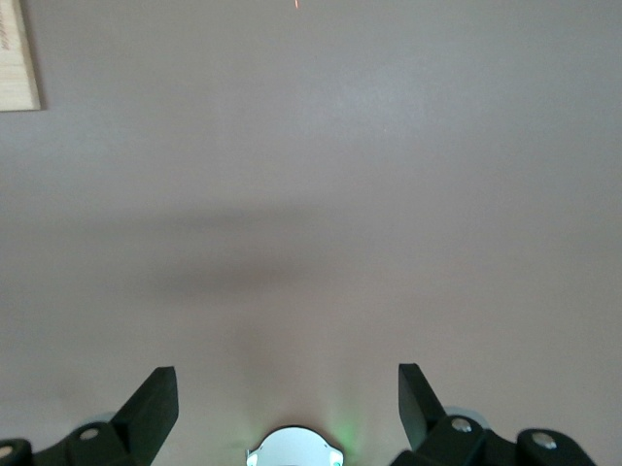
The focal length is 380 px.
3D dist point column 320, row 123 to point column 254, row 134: 0.106 m
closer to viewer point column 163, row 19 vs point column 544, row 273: point column 163, row 19
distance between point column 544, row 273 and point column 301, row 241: 0.423 m
